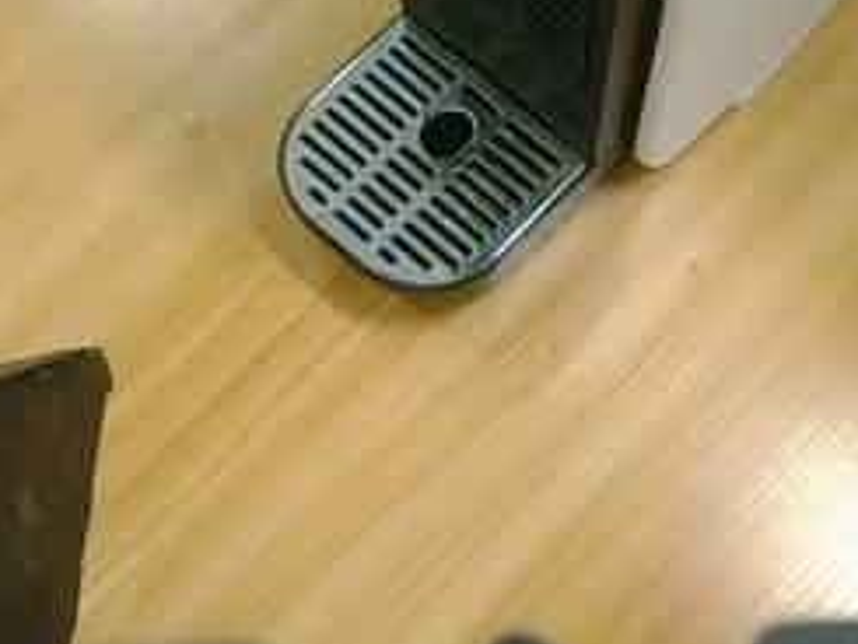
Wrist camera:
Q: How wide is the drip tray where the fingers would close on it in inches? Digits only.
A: 3.2
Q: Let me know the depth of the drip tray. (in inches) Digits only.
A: 13.1
